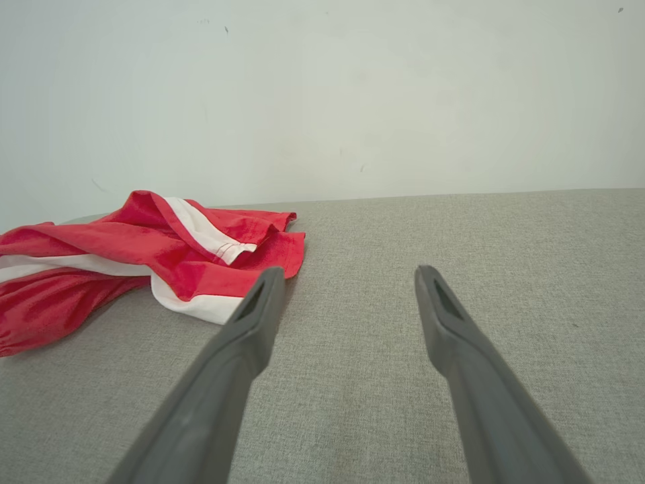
**Depth reading at the spot at pixel 416,392, in centimeters?**
~19.2 centimeters.

**Give me the range from the camera to the garment seen at 98,269. Measure in centimeters.**
~29.4 centimeters.

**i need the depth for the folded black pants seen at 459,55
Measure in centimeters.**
Folded black pants not visible.

